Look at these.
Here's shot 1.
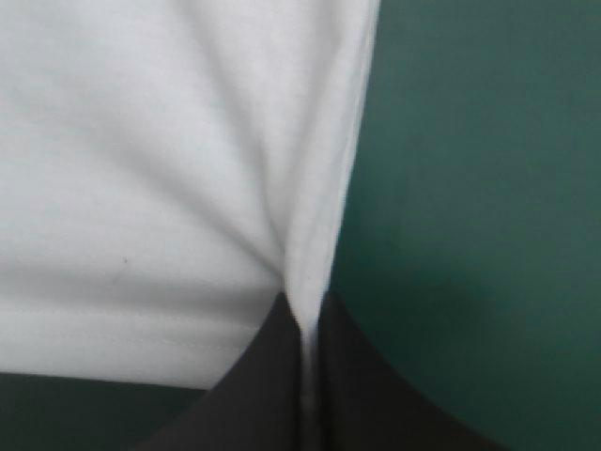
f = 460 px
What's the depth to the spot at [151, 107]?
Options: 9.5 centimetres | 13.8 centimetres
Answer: 13.8 centimetres
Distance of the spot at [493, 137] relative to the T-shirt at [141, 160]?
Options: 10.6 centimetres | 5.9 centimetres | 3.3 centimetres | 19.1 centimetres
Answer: 10.6 centimetres
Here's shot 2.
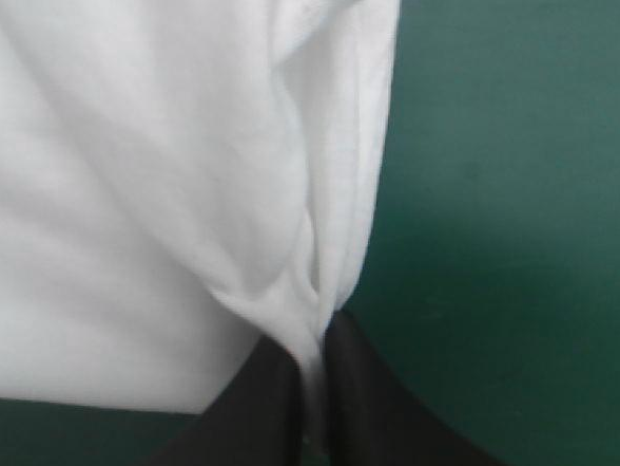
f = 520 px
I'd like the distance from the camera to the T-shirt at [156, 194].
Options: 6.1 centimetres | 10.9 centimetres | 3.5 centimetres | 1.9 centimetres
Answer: 10.9 centimetres
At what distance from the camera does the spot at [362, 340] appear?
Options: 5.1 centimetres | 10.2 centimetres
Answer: 10.2 centimetres
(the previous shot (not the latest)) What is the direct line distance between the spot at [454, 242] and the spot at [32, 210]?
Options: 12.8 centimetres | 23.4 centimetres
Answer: 12.8 centimetres
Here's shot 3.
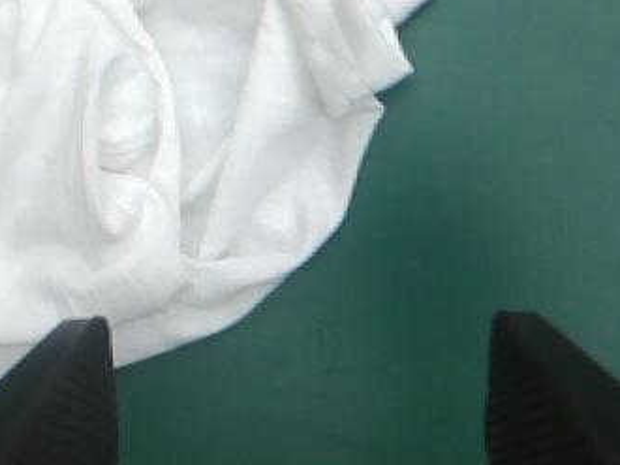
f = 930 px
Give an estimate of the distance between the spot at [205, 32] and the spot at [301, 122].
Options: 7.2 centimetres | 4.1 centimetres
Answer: 4.1 centimetres
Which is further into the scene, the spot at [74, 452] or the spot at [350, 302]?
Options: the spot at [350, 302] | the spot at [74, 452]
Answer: the spot at [350, 302]
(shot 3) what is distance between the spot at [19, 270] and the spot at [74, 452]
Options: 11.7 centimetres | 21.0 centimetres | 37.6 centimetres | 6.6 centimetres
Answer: 21.0 centimetres
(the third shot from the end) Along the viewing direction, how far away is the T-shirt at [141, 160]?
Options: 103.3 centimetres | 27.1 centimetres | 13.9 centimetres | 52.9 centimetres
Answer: 13.9 centimetres
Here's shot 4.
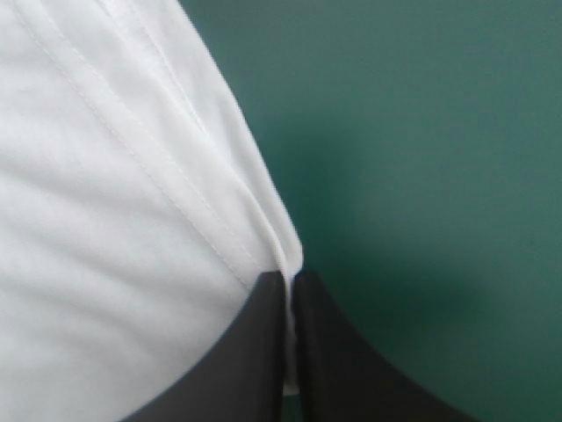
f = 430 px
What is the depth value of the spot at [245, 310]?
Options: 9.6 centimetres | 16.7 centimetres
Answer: 9.6 centimetres
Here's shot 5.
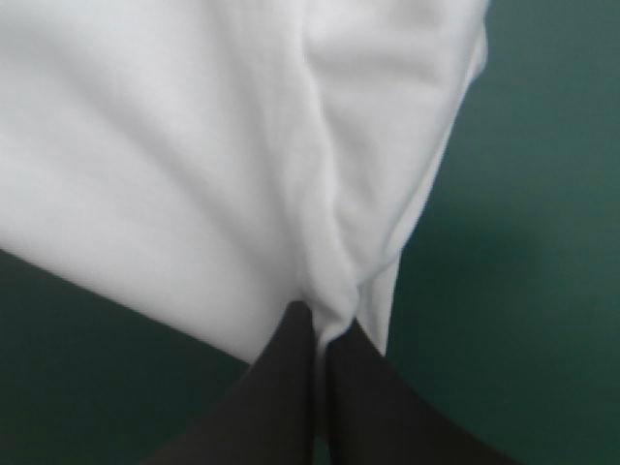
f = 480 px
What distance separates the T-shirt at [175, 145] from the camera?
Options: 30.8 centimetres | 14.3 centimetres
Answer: 14.3 centimetres
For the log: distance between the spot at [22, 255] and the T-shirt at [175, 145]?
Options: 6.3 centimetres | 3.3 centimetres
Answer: 6.3 centimetres
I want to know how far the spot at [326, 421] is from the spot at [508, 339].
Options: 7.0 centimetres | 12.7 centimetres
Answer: 7.0 centimetres
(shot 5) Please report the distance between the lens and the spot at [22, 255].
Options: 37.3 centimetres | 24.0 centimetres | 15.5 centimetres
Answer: 15.5 centimetres
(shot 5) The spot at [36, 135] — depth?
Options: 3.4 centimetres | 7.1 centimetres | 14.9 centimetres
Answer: 14.9 centimetres
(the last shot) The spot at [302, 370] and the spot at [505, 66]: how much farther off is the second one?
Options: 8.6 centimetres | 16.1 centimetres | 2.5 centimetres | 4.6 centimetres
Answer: 4.6 centimetres
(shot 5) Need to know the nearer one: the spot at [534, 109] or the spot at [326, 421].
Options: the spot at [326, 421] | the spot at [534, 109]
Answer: the spot at [326, 421]
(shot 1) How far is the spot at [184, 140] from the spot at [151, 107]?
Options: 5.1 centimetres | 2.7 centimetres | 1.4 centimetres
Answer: 1.4 centimetres
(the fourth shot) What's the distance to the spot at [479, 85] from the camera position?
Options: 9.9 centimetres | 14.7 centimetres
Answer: 9.9 centimetres
